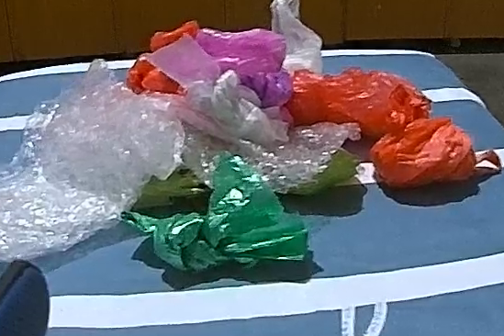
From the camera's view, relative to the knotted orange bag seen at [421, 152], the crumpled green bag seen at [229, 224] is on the left.
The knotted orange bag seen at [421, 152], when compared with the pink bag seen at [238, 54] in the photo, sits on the right.
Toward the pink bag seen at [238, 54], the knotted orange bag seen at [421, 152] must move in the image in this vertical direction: up.
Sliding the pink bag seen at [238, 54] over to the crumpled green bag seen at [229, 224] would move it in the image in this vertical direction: down.
